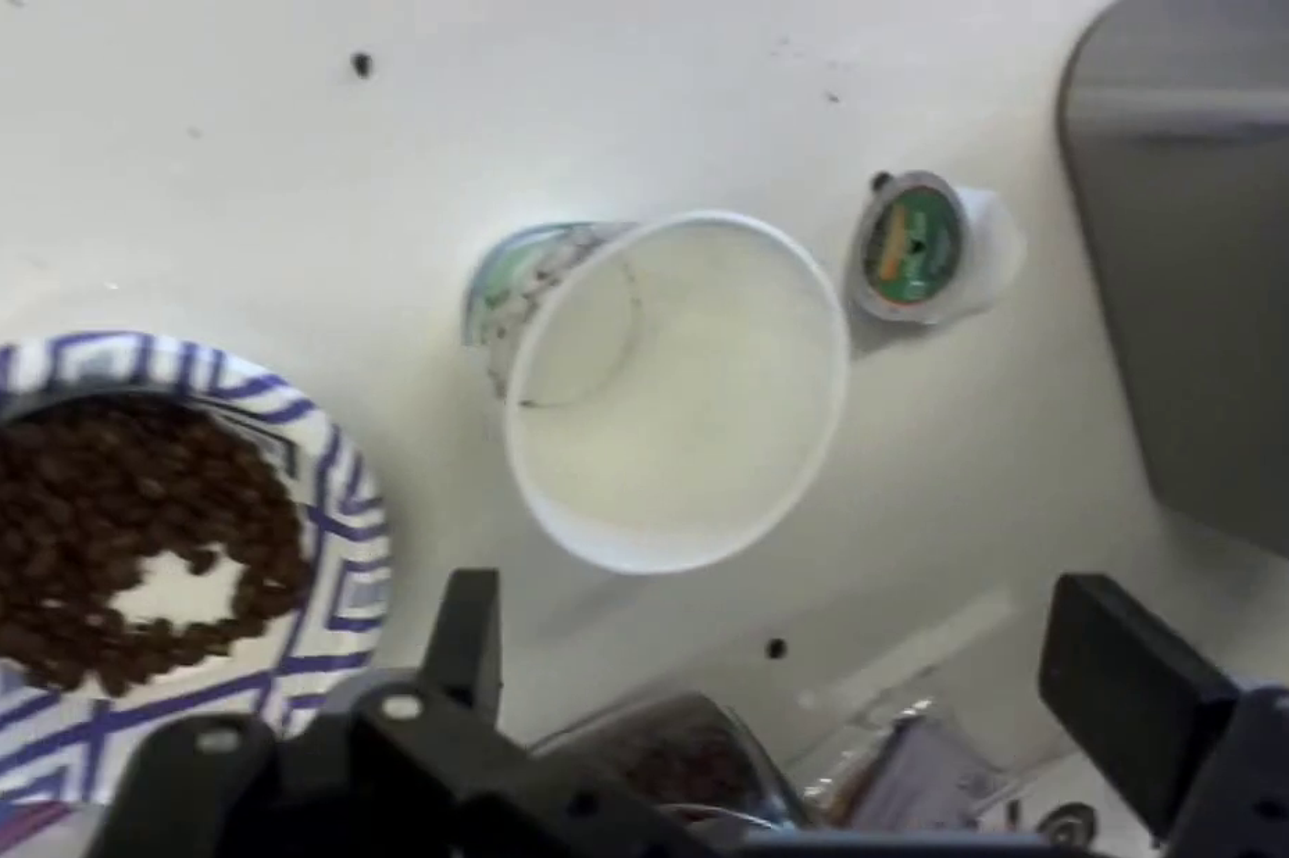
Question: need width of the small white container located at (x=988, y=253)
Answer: About 5.4 cm.

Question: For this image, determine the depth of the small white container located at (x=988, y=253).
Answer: About 33.9 cm.

